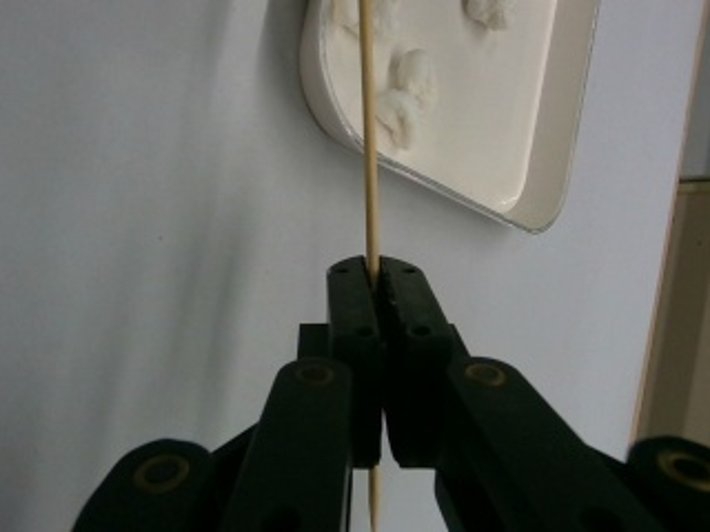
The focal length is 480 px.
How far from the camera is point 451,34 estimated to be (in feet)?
0.597

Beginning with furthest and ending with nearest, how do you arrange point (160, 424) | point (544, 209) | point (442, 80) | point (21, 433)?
point (544, 209) → point (442, 80) → point (160, 424) → point (21, 433)

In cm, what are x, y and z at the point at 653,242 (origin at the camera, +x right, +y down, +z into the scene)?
(22.8, -1.8, 38.0)

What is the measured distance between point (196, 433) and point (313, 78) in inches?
3.90

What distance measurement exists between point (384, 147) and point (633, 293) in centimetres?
28.3

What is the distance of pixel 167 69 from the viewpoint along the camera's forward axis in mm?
112

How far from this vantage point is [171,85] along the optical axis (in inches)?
4.45

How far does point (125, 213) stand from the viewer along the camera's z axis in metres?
0.108

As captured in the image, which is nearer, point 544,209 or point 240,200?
point 240,200

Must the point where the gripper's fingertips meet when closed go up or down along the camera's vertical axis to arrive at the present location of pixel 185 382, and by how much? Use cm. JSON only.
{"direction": "down", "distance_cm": 2.4}

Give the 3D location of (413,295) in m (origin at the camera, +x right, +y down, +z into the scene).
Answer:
(0.011, 0.006, 0.090)

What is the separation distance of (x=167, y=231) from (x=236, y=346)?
0.037 meters

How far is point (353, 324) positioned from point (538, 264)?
195 millimetres

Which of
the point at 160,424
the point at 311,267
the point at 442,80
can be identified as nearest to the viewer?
the point at 160,424

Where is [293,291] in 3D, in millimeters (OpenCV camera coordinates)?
(-18, 8, 144)

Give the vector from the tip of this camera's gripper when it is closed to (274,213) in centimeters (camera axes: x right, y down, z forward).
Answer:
(-2.6, -2.1, 2.4)

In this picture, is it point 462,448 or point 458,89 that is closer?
point 462,448

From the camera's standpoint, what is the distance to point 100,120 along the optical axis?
0.337ft

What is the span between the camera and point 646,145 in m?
0.348

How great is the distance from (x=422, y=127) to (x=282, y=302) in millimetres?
83

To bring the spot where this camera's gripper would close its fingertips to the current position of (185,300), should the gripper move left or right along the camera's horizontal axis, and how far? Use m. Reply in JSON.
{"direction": "left", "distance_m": 0.046}

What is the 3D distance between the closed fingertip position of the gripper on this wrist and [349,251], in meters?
0.048

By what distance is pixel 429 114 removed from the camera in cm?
17.6

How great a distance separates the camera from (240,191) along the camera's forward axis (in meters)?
0.129

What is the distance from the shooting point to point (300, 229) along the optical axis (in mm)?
144

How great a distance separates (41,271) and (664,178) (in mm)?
421

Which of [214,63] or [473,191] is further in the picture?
[473,191]
